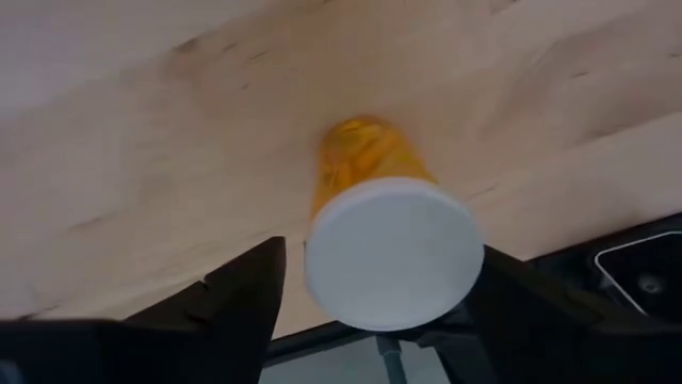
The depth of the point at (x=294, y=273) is 17.4 centimeters.
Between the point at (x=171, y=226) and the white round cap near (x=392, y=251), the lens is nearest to the white round cap near (x=392, y=251).
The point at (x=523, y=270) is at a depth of 8.0 centimeters.
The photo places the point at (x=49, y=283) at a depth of 16.0 centimeters.
